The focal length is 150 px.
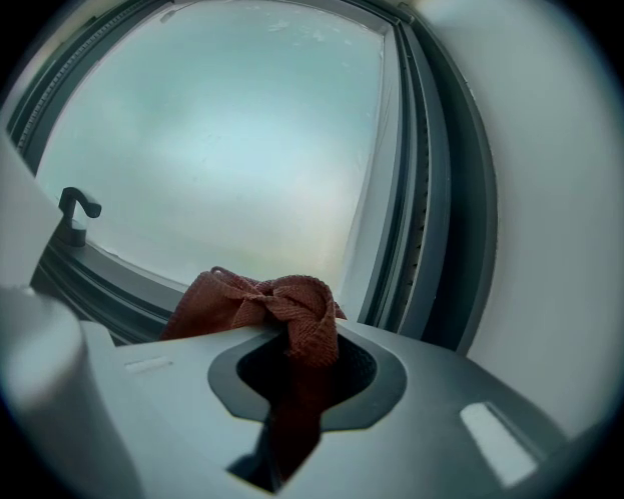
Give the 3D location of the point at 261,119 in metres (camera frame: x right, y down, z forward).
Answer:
(-0.057, -0.149, 0.136)

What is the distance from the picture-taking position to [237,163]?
0.134 m

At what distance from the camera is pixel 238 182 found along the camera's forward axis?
13.7 centimetres

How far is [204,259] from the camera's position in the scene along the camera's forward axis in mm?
132

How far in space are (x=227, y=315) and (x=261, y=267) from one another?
0.218 feet

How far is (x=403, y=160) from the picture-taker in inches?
4.76

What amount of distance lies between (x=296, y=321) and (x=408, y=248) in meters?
0.095

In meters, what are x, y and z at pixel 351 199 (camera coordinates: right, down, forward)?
(0.046, -0.059, 0.169)

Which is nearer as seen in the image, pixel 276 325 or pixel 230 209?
pixel 276 325

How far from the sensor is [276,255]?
5.98 inches

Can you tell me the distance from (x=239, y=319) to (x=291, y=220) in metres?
0.104

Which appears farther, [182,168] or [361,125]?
[361,125]

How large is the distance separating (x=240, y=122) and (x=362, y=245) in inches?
7.64

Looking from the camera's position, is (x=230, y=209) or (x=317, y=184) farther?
(x=317, y=184)

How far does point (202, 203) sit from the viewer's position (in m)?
0.128

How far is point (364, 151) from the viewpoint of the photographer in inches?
6.71

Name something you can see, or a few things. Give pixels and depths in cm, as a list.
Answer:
- bunched red cloth (257,299): 8.4 cm

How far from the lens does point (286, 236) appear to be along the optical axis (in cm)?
15.4
